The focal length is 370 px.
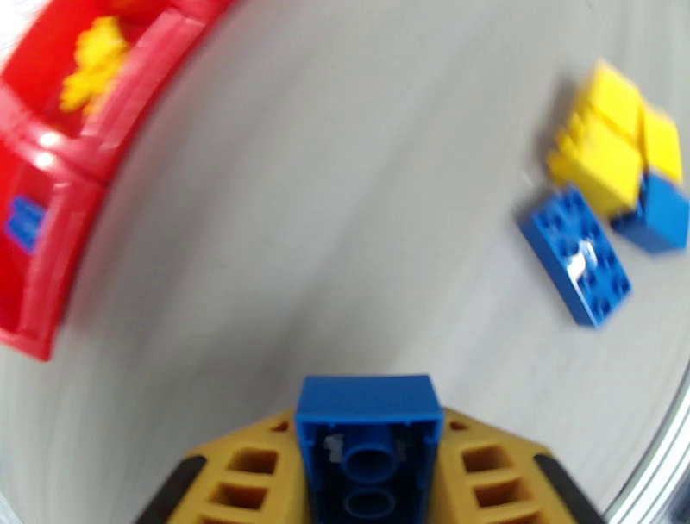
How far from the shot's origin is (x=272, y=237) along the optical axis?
0.569 feet

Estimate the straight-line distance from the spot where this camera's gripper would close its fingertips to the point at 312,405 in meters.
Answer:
0.029

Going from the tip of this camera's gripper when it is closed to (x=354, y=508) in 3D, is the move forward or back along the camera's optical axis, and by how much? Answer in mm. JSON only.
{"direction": "back", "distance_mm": 21}

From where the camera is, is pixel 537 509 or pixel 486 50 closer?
pixel 537 509

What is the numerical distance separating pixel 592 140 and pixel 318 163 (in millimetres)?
137

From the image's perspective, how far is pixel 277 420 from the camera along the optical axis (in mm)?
80

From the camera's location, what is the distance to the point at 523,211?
0.168 meters

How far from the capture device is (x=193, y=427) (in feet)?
0.536

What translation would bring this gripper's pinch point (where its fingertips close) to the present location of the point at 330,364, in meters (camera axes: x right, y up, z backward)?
(-0.016, -0.005, -0.074)

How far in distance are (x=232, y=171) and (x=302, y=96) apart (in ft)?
0.182

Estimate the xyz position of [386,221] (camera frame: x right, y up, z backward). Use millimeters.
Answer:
(12, 15, -171)

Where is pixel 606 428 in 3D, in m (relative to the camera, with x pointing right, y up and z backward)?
(0.143, -0.103, -0.150)

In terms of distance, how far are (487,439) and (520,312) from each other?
10.7cm

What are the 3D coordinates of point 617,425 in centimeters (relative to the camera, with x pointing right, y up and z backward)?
(15.3, -10.3, -15.0)

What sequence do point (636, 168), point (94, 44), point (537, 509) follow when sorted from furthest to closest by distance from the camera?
1. point (94, 44)
2. point (636, 168)
3. point (537, 509)

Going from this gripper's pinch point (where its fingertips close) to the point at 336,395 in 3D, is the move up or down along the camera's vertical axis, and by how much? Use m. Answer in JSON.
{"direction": "up", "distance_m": 0.017}

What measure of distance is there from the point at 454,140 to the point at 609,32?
7.18 inches

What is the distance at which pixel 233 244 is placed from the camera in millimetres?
174

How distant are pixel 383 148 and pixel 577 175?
0.322ft

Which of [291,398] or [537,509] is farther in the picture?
[291,398]

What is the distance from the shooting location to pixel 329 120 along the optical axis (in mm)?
179

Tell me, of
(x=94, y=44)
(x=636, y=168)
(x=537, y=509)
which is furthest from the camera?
(x=94, y=44)

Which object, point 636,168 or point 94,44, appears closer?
point 636,168

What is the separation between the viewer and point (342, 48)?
0.607ft

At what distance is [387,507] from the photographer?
0.069 meters

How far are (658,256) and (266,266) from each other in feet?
0.749

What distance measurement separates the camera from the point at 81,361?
17.1cm
